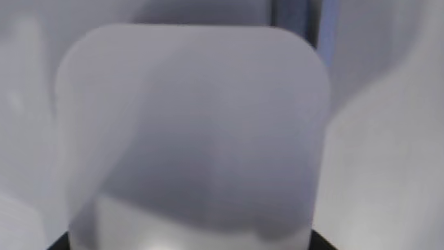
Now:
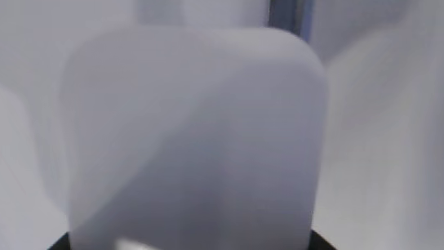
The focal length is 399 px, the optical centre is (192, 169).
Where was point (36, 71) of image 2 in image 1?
out of view
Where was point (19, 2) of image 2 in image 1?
out of view
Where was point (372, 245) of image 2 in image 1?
out of view
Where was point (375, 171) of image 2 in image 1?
[414, 176]
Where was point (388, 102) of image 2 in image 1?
[432, 88]
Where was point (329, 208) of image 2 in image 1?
[354, 224]
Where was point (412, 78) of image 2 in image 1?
out of view
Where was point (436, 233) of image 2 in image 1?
out of view
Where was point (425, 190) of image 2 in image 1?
out of view
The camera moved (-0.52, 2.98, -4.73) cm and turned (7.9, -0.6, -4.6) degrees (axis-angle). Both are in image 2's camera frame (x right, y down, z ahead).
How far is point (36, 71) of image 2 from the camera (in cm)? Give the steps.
Same point in image 1: out of view, so can't triangulate
Depth by eye ≈ 18.4 cm
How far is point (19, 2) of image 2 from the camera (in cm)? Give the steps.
Same point in image 1: out of view, so can't triangulate
Depth by eye ≈ 17.6 cm
